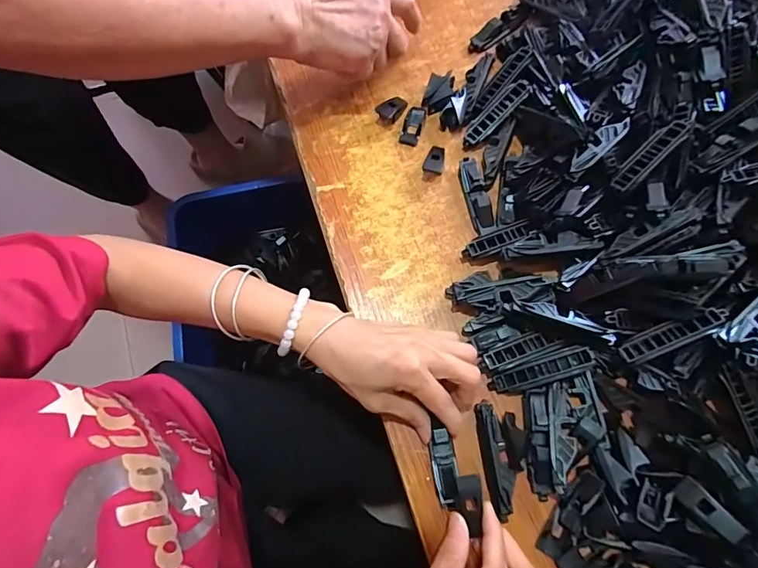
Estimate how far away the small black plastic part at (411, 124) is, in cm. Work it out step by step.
Endpoints: (419, 106), (405, 145)
Physical span ≈ 4.1 cm
Span in pixels = sqrt((419 - 405)^2 + (145 - 106)^2) = 41 px
Focal length ≈ 430 px
Depth = focal length * physical span / span in pixels = 430 * 4.1 / 41 = 43.0 cm
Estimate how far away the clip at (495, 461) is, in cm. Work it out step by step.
Endpoints: (483, 401), (507, 521)
Physical span ≈ 9.2 cm
Span in pixels = sqrt((507 - 483)^2 + (521 - 401)^2) = 122 px
Depth = focal length * physical span / span in pixels = 430 * 9.2 / 122 = 32.4 cm
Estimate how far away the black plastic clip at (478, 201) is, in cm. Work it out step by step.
Endpoints: (466, 158), (487, 231)
Physical span ≈ 7.0 cm
Span in pixels = sqrt((487 - 466)^2 + (231 - 158)^2) = 76 px
Depth = focal length * physical span / span in pixels = 430 * 7.0 / 76 = 39.6 cm
